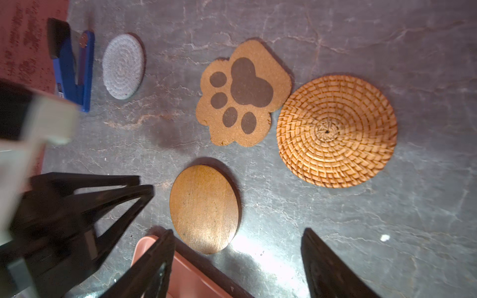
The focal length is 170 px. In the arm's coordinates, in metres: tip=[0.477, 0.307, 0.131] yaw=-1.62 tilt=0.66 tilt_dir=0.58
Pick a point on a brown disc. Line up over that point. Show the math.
Brown disc: pixel (202, 202)
Spot straight below the gripper: (273, 195)
Offset right in the image ≈ -0.091 m
Offset up in the image ≈ -0.015 m
Image right, in the arm's axes = (cos(yaw), sin(yaw)) = (cos(-1.62), sin(-1.62)) = (-0.049, -0.999)
Image up, in the arm's axes = (-sin(yaw), cos(yaw)) = (0.999, -0.049)
Move = offset right × image right + offset up × image up = -0.091 × (-0.049, -0.999) + (-0.015) × (0.999, -0.049) = (-0.011, 0.092) m
Target = tip + move = (0.477, 0.307) + (-0.011, 0.092) = (0.466, 0.399) m
Distance to move = √((-0.011)² + 0.092²) = 0.093 m
Lined up already (within 0.02 m)? 0.093 ≥ 0.02, so no
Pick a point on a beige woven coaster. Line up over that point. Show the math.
Beige woven coaster: pixel (337, 126)
Spot straight below the gripper: (273, 195)
Offset right in the image ≈ 0.066 m
Offset up in the image ≈ 0.070 m
Image right, in the arm's axes = (cos(yaw), sin(yaw)) = (cos(-1.62), sin(-1.62)) = (-0.049, -0.999)
Image up, in the arm's axes = (-sin(yaw), cos(yaw)) = (0.999, -0.049)
Move = offset right × image right + offset up × image up = 0.066 × (-0.049, -0.999) + 0.070 × (0.999, -0.049) = (0.067, -0.069) m
Target = tip + move = (0.477, 0.307) + (0.067, -0.069) = (0.544, 0.238) m
Distance to move = √(0.067² + (-0.069)²) = 0.096 m
Lined up already (within 0.02 m)? 0.096 ≥ 0.02, so no
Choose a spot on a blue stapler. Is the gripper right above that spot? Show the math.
Blue stapler: pixel (75, 91)
Spot straight below the gripper: (273, 195)
Offset right in the image ≈ -0.371 m
Offset up in the image ≈ 0.160 m
Image right, in the arm's axes = (cos(yaw), sin(yaw)) = (cos(-1.62), sin(-1.62)) = (-0.049, -0.999)
Image up, in the arm's axes = (-sin(yaw), cos(yaw)) = (0.999, -0.049)
Move = offset right × image right + offset up × image up = -0.371 × (-0.049, -0.999) + 0.160 × (0.999, -0.049) = (0.178, 0.363) m
Target = tip + move = (0.477, 0.307) + (0.178, 0.363) = (0.655, 0.670) m
Distance to move = √(0.178² + 0.363²) = 0.404 m
Lined up (within 0.02 m)? 0.404 ≥ 0.02, so no
